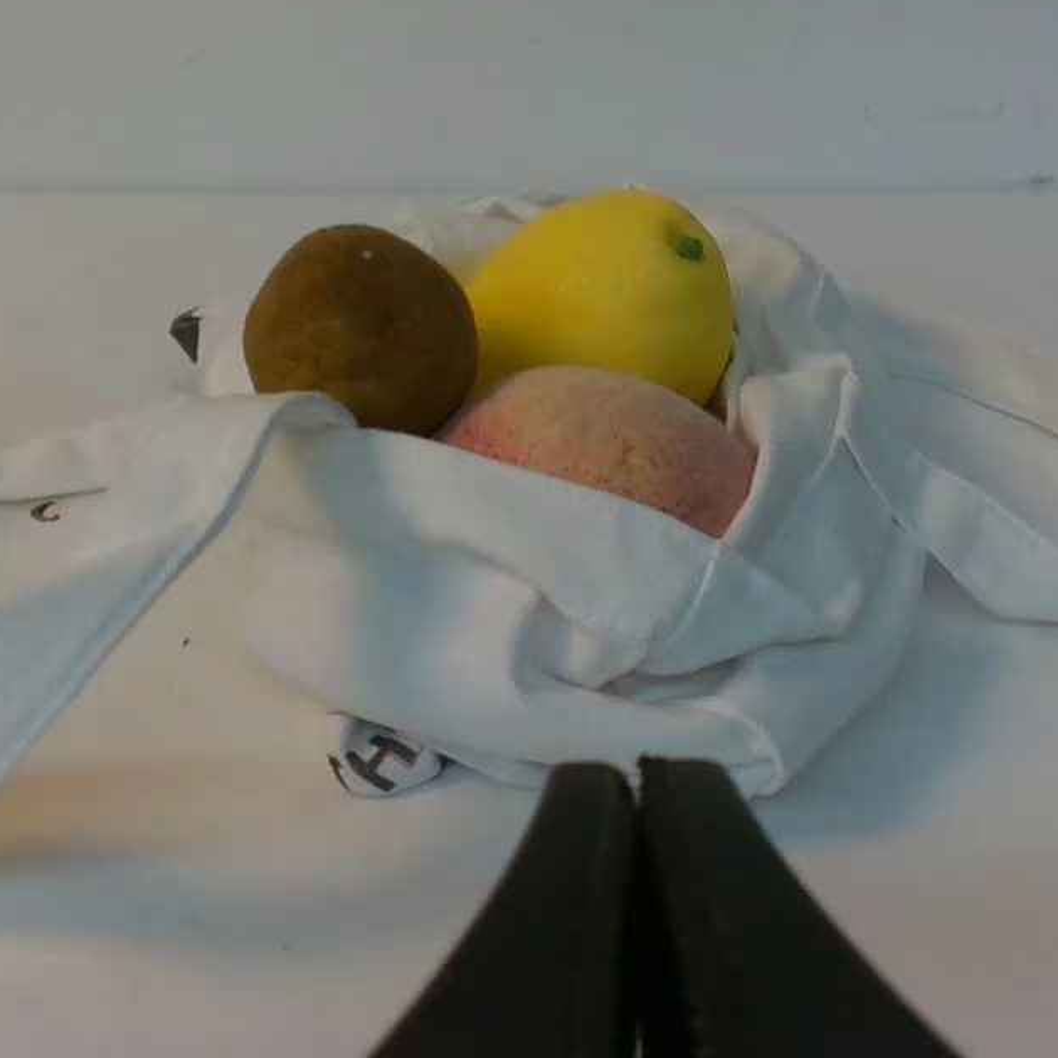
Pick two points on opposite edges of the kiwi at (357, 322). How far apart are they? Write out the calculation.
Actual size ~ 5.1 cm
Edges: (259, 289), (477, 363)
Size in the image = sqrt((477 - 259)**2 + (363 - 289)**2) = 230 px
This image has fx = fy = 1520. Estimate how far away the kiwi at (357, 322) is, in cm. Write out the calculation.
Distance from the camera = focal length * actual size / size in the image = 1520 * 5.1 / 230 = 33.7 cm
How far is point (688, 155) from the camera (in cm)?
59.7
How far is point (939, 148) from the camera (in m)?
0.598
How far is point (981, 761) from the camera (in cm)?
34.7
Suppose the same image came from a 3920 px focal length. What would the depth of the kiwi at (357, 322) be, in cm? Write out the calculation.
Distance from the camera = focal length * actual size / size in the image = 3920 * 5.1 / 230 = 86.9 cm
